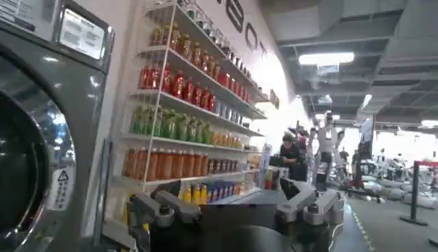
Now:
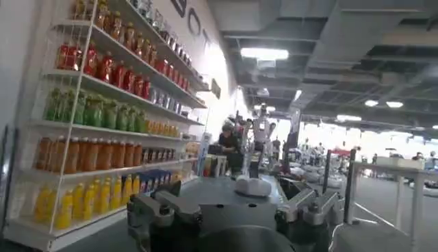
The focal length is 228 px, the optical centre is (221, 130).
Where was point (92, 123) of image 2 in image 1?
[167, 135]
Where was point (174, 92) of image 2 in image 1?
[236, 104]
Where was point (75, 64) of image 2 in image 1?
[154, 84]
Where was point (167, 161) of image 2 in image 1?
[230, 172]
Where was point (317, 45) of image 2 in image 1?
[390, 42]
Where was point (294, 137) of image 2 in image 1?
[367, 147]
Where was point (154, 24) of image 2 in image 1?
[217, 42]
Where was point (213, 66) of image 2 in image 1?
[271, 76]
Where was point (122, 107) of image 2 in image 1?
[191, 120]
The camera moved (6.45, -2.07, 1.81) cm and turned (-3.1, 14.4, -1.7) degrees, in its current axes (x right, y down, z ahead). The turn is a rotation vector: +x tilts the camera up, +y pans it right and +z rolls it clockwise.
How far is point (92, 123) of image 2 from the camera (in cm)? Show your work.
Same point in image 1: (167, 135)
Lens distortion: small
With the camera's turn undone = (167, 135) rotated by (3.1, -14.4, 1.7) degrees = (101, 120)
Shift in x = 101 − 92 = 9 px, too small to triangulate
Depth ≈ 158.2 cm
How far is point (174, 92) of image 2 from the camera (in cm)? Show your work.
Same point in image 1: (236, 104)
Lens distortion: small
With the camera's turn undone = (236, 104) rotated by (3.1, -14.4, 1.7) degrees = (179, 90)
Shift in x = 179 − 174 = 5 px, too small to triangulate
Depth ≈ 298.5 cm
